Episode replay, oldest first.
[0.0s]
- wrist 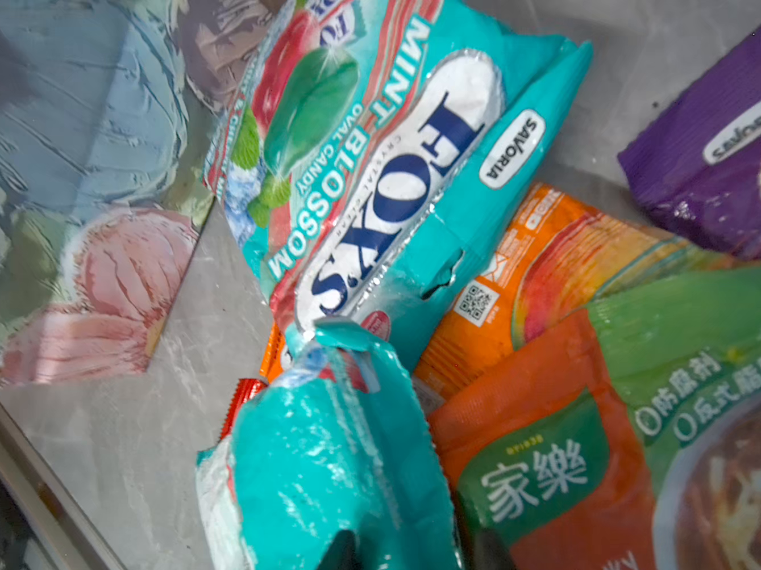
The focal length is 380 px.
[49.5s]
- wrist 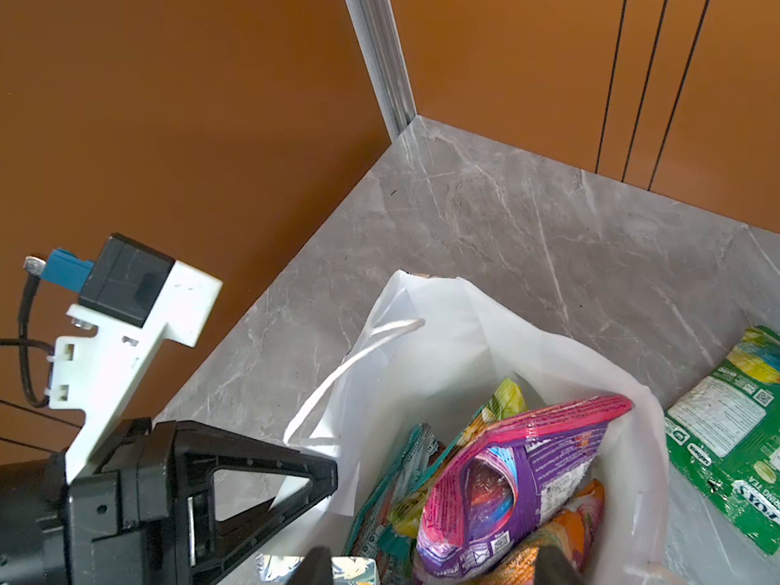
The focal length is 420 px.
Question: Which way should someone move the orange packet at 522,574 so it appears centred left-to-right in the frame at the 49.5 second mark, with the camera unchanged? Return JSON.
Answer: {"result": "left"}

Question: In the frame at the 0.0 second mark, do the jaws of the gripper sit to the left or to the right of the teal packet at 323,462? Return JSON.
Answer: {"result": "right"}

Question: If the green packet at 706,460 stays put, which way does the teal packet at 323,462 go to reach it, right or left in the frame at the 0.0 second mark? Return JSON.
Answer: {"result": "right"}

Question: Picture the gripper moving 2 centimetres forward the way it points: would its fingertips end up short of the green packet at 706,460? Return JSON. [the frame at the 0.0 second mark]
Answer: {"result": false}

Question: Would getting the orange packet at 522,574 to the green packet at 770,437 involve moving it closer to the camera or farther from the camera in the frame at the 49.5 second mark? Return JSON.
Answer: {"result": "farther"}

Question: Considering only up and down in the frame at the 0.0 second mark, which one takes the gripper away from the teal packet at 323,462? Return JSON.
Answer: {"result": "down"}

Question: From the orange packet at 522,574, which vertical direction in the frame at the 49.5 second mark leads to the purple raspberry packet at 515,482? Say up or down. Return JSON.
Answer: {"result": "up"}

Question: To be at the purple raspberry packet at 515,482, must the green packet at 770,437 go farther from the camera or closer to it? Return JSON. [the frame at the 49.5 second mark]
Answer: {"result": "closer"}

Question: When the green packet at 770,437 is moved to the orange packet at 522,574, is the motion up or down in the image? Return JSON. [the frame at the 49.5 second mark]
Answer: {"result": "down"}

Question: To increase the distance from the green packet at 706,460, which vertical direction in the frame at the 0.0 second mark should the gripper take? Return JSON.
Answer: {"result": "down"}

